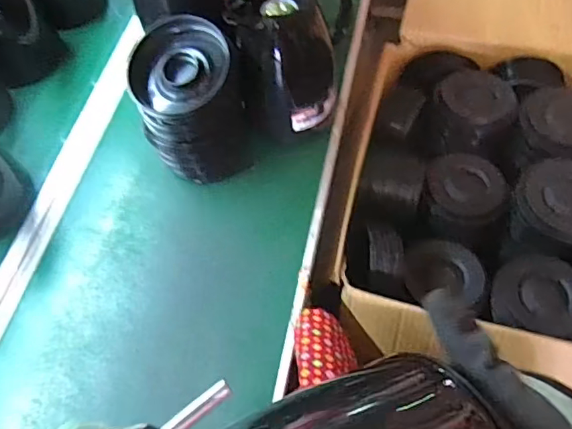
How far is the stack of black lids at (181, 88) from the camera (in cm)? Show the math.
Edges: (172, 15), (203, 183)
True size: about 21.2 cm
Apparent size = sqrt((203 - 172)^2 + (183 - 15)^2) = 171 px
Focal length: about 510 px
Distance from the camera = focal length * true size / apparent size = 510 * 21.2 / 171 = 63.2 cm
